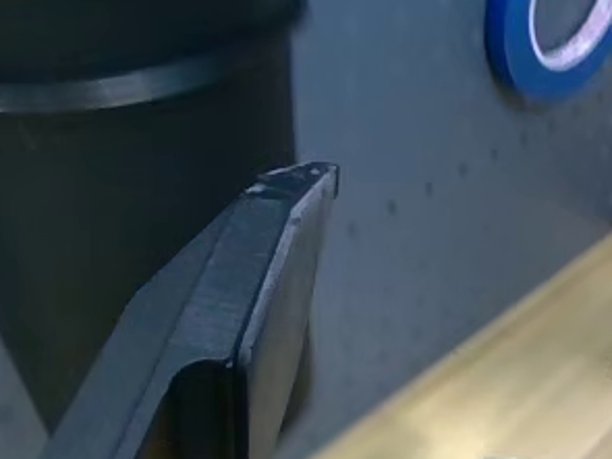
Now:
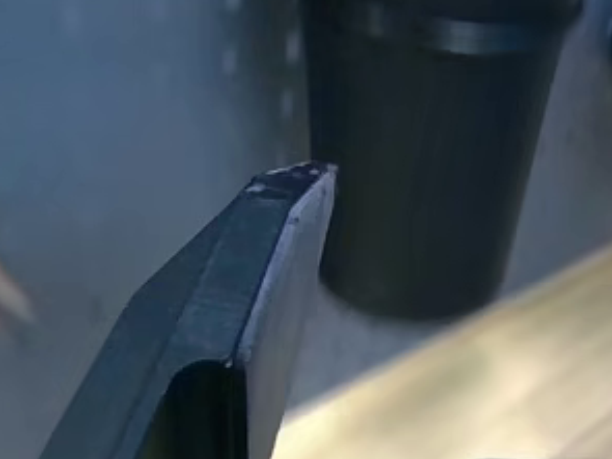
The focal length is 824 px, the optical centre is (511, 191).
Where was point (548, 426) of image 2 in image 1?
out of view
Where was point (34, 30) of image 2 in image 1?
out of view
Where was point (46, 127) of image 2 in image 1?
out of view
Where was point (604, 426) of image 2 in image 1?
out of view
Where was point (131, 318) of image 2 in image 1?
on the gripper
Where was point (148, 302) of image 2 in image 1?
on the gripper
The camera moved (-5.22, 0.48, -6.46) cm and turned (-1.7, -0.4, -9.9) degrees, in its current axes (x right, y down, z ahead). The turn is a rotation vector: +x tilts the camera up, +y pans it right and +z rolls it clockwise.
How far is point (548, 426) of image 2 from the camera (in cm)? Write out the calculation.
In image 1: out of view, so can't triangulate
Depth: about 48.4 cm
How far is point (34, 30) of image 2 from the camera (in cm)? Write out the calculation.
In image 1: out of view, so can't triangulate
Depth: about 21.5 cm
